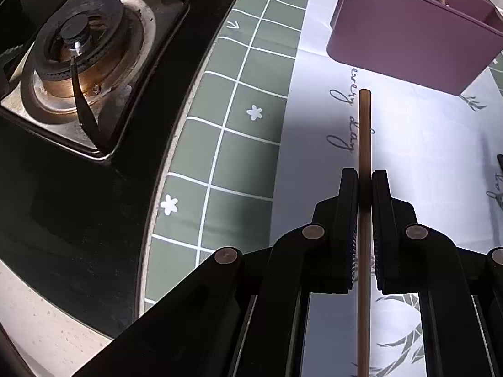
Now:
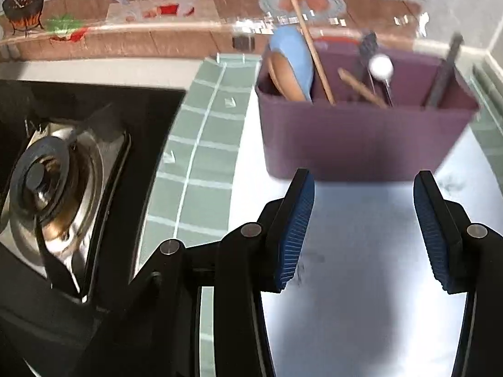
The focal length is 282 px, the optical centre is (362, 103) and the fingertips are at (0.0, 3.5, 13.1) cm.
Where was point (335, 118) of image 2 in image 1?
[414, 6]
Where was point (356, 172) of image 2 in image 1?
[405, 67]
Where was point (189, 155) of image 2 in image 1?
[254, 26]
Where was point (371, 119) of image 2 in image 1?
[439, 16]
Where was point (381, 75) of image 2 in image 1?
out of view
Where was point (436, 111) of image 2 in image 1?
[487, 26]
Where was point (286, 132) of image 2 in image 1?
[368, 10]
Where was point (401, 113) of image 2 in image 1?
[462, 16]
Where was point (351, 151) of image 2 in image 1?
[411, 43]
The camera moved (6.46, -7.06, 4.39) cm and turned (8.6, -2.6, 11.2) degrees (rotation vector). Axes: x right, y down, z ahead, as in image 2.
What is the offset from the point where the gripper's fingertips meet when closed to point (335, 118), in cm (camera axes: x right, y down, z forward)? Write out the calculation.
Same point in image 1: (414, 6)
Lens distortion: too large to triangulate
Depth ≈ 20.9 cm
Right of the camera = (x − centre x) × depth / focal length = (335 − 362) × 20.9 / 282 = -2.0 cm
Down from the camera = (y − centre y) × depth / focal length = (118 − 103) × 20.9 / 282 = 1.1 cm
Offset = (right, down, depth) − fingertips = (-2.0, 1.1, 20.9) − (0.0, 3.5, 13.1) = (-2.0, -2.4, 7.8) cm
Would the fingertips close on that exact spot? no
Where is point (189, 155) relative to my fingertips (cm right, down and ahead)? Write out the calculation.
Same point in image 1: (254, 26)
Lens distortion: too large to triangulate
Depth ≈ 24.8 cm
Right of the camera ≈ -17.8 cm
Down from the camera ≈ 5.4 cm
Offset = (right, down, depth) − fingertips = (-17.8, 5.4, 24.8) − (0.0, 3.5, 13.1) = (-17.8, 1.9, 11.7) cm
Would the fingertips close on that exact spot? no
